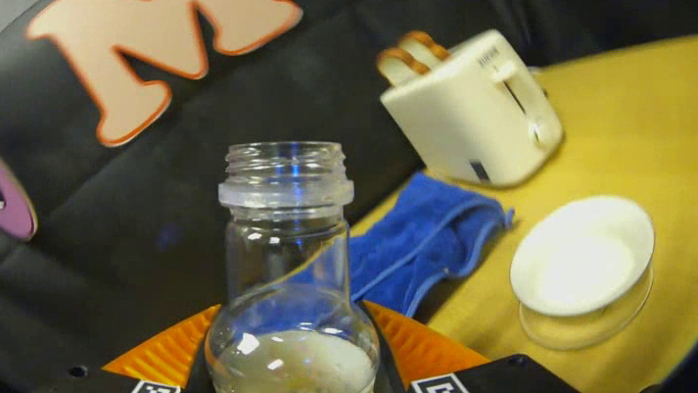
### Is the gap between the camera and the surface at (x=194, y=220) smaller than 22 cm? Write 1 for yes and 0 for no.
0

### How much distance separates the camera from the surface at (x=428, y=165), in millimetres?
about 493 mm

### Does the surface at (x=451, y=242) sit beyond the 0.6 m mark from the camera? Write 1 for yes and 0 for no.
0

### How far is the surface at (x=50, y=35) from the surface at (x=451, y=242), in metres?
about 0.642 m

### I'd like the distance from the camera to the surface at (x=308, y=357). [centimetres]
about 8.5 cm

